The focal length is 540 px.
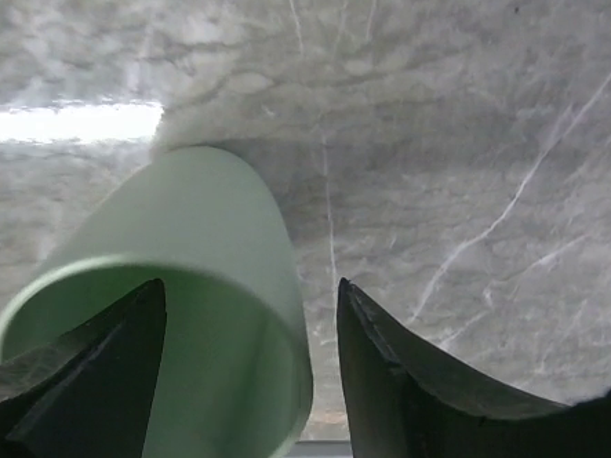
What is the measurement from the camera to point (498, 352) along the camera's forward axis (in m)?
0.262

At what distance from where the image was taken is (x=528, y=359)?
0.867 ft

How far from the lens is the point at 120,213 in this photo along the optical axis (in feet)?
0.455

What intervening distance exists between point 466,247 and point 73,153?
166 mm

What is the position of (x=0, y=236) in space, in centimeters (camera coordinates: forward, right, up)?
(22.5, -13.2, -0.3)

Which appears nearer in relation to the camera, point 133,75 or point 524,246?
point 133,75

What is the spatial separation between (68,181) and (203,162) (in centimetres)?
6.7

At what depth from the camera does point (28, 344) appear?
135mm

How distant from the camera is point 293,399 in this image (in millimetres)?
136

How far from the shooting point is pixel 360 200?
0.730ft

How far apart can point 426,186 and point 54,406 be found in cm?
17.4

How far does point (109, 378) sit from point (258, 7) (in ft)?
0.454

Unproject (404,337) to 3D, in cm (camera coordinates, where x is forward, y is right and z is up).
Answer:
(10.4, 1.9, -2.0)

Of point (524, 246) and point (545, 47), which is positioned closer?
point (545, 47)

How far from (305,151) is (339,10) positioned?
0.052 m

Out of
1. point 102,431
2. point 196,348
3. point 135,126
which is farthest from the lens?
point 135,126

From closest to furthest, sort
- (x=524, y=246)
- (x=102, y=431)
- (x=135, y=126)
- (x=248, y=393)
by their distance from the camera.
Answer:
(x=102, y=431) < (x=248, y=393) < (x=135, y=126) < (x=524, y=246)

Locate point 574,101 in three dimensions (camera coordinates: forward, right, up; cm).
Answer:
(20.7, 9.9, 4.7)

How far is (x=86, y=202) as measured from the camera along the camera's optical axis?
21.9 centimetres

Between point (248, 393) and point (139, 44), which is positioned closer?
point (248, 393)

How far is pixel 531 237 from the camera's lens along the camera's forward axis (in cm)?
23.3

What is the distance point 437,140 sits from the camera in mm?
212
